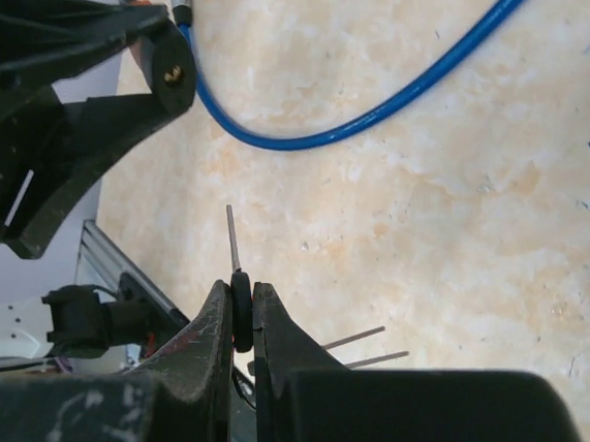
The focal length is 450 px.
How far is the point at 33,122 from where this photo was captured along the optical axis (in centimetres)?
22.3

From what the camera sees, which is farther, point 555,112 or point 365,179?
point 365,179

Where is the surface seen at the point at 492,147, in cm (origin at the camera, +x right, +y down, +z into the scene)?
(13.0, -4.9, 30.6)

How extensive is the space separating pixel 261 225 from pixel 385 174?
0.15m

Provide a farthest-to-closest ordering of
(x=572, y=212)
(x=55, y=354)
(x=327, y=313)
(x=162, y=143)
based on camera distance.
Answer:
(x=162, y=143)
(x=55, y=354)
(x=327, y=313)
(x=572, y=212)

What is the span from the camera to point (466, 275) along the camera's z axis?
0.32m

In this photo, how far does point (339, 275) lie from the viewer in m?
0.39

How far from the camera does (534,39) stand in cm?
29.0

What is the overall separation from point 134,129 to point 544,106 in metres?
0.24

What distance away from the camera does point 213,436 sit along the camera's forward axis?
0.05 meters

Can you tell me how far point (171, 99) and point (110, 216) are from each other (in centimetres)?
58.6

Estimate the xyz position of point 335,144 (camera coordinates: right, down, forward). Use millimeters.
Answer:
(35, -68, 401)

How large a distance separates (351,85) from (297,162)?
3.48 inches

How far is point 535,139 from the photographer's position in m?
0.29

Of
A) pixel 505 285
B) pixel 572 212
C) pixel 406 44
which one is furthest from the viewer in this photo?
pixel 406 44

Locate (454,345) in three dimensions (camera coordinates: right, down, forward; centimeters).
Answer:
(11.1, 8.7, 31.9)

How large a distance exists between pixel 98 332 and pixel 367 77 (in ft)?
1.45

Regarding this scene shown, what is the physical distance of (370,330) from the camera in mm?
369

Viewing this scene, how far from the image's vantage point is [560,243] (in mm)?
276

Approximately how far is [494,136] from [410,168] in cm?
6.3

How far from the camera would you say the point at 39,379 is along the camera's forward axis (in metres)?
0.03

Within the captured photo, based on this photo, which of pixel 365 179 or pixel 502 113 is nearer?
pixel 502 113
